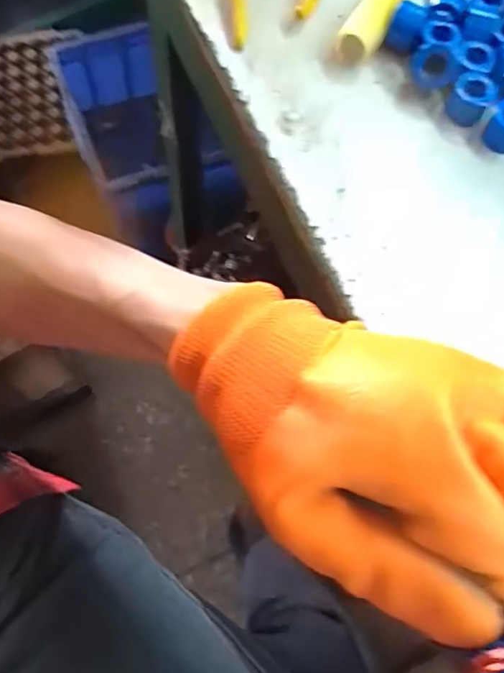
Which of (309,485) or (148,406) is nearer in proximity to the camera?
(309,485)

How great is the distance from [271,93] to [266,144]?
0.04 metres

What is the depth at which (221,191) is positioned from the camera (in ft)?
2.89

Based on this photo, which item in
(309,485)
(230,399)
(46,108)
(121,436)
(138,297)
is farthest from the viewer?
(46,108)

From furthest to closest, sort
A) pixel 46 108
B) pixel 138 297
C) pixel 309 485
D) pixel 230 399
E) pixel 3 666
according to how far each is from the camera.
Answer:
pixel 46 108, pixel 3 666, pixel 138 297, pixel 230 399, pixel 309 485

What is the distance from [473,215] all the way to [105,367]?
31.80 inches

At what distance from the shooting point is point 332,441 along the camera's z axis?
0.18 metres

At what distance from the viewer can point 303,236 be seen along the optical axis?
1.057ft

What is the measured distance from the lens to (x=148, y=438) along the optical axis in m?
0.97

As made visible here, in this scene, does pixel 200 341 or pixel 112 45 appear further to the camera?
pixel 112 45

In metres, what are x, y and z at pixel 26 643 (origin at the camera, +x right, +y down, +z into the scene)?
(-0.146, 0.199, 0.340)

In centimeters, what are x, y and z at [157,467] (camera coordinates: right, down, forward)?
(-17.0, 23.6, 95.7)

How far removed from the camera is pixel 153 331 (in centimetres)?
24.6

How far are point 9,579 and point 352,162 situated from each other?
34.7 cm

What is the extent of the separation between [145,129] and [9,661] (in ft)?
2.94

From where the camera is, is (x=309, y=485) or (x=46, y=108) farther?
(x=46, y=108)

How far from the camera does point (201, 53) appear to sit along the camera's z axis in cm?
38.2

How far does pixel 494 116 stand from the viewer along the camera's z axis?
34.9 centimetres

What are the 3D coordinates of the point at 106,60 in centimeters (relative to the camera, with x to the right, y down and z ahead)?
(-27.3, -51.3, 101.3)

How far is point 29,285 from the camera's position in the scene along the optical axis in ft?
0.96

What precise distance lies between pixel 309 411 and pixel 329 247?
149 millimetres

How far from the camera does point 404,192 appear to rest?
33.3 cm

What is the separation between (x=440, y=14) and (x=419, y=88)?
0.171 ft
